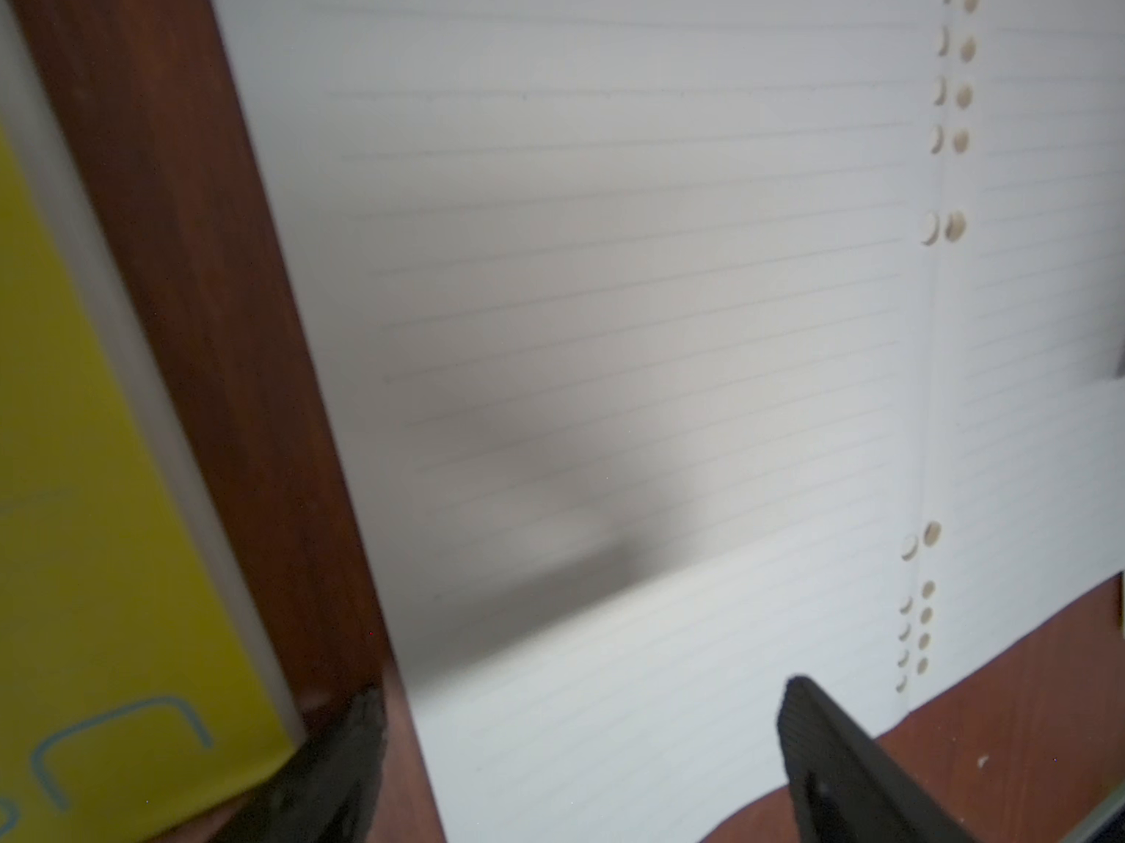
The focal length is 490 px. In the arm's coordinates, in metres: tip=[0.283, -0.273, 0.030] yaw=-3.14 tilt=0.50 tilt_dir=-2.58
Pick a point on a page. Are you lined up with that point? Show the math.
Page: at (602, 174)
Going straight down, the gripper lands at: (561, 636)
Offset right in the image ≈ 0.008 m
Offset up in the image ≈ 0.090 m
Image right, in the arm's axes = (cos(yaw), sin(yaw)) = (cos(-3.14), sin(-3.14)) = (-1.000, -0.002)
Image up, in the arm's axes = (-sin(yaw), cos(yaw)) = (0.002, -1.000)
Move = offset right × image right + offset up × image up = 0.008 × (-1.000, -0.002) + 0.090 × (0.002, -1.000) = (-0.008, -0.090) m
Target = tip + move = (0.283, -0.273) + (-0.008, -0.090) = (0.275, -0.363) m
Distance to move = √((-0.008)² + (-0.090)²) = 0.090 m
Lined up (within 0.02 m)? 0.090 ≥ 0.02, so no
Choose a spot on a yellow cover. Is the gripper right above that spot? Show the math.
Yellow cover: at (84, 709)
Going straight down, the gripper lands at: (561, 636)
Offset right in the image ≈ -0.079 m
Offset up in the image ≈ 0.011 m (measured parallel to the ground, though from here the point appears below the landing spot)
Image right, in the arm's axes = (cos(yaw), sin(yaw)) = (cos(-3.14), sin(-3.14)) = (-1.000, -0.002)
Image up, in the arm's axes = (-sin(yaw), cos(yaw)) = (0.002, -1.000)
Move = offset right × image right + offset up × image up = -0.079 × (-1.000, -0.002) + 0.011 × (0.002, -1.000) = (0.079, -0.011) m
Target = tip + move = (0.283, -0.273) + (0.079, -0.011) = (0.362, -0.284) m
Distance to move = √(0.079² + (-0.011)²) = 0.080 m
Lined up (within 0.02 m)? 0.080 ≥ 0.02, so no
